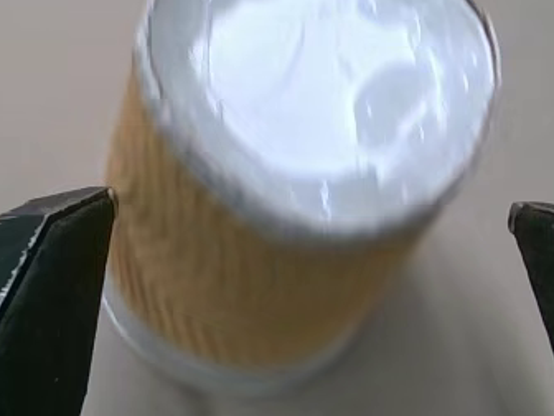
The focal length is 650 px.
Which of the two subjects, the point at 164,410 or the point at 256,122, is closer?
the point at 256,122

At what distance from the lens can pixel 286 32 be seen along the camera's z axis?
10.1 cm

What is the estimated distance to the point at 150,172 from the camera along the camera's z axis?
0.10 m

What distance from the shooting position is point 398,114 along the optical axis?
9.8cm

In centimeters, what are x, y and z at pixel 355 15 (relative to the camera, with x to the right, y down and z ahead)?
(1.3, -3.2, 10.5)

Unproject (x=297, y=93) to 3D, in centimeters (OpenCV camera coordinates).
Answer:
(0.3, -1.7, 9.5)

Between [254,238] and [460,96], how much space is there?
1.58 inches

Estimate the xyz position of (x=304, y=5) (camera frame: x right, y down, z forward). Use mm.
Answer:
(4, -33, 104)

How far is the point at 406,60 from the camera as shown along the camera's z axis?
0.340ft

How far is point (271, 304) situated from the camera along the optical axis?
111mm

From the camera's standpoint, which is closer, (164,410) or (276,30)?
(276,30)

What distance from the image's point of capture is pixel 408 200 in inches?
3.66

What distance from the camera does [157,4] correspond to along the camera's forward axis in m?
0.10

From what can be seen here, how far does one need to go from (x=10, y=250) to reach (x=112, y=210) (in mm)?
34

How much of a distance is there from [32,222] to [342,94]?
4.7 centimetres

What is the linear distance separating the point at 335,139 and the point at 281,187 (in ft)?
0.04

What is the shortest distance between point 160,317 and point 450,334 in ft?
0.21

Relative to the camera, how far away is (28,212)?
3.08 inches

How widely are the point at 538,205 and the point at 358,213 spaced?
0.03 meters

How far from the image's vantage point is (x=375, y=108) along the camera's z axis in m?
0.10

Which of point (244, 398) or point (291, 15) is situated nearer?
point (291, 15)
